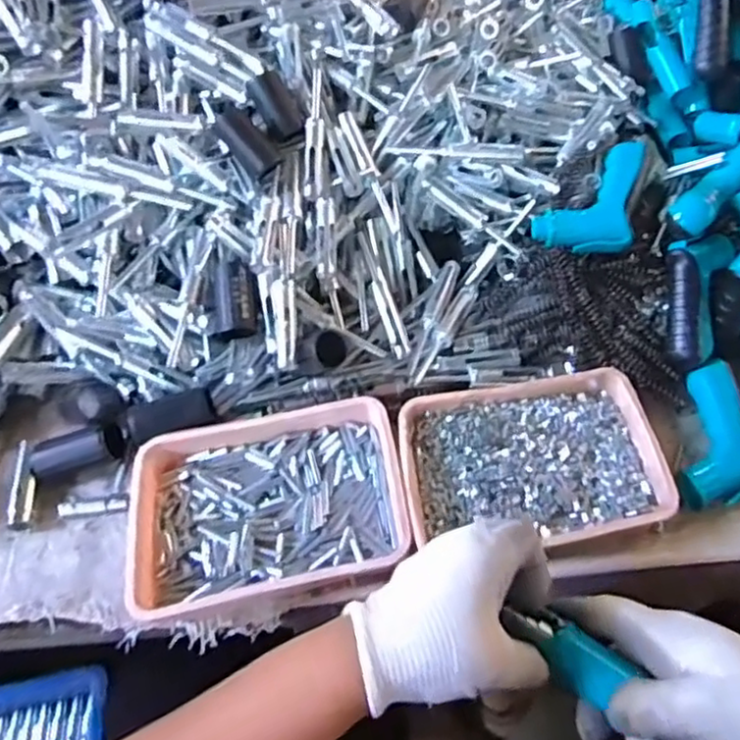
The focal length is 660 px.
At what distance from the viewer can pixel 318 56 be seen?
64.5 cm

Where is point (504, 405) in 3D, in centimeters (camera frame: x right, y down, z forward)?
(11.8, 2.9, 56.6)

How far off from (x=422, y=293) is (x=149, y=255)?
253mm

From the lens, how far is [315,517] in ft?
1.793

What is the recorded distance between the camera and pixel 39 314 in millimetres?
606

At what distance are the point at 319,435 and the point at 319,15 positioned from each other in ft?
1.392

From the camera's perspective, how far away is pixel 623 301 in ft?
1.935

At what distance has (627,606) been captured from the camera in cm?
39.5

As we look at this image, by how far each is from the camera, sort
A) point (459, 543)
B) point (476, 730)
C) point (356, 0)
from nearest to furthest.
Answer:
point (459, 543)
point (356, 0)
point (476, 730)

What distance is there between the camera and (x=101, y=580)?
1.814ft

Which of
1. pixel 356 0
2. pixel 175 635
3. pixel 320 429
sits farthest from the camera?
pixel 356 0

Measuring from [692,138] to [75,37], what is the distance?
63.1cm

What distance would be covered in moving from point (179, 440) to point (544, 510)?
29.9cm

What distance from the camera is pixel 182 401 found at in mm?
566

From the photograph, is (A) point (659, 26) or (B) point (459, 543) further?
(A) point (659, 26)

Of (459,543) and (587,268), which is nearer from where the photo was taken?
(459,543)

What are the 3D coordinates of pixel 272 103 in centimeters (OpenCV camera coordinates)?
(-9.1, -25.1, 60.9)

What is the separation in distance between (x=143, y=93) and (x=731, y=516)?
0.657 meters

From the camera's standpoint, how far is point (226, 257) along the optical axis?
24.46 inches

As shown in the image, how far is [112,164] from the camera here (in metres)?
0.604

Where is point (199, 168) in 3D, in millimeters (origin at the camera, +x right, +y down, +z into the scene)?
(-155, -188, 614)

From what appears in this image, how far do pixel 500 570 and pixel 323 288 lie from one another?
32.6 cm

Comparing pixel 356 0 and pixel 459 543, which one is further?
pixel 356 0
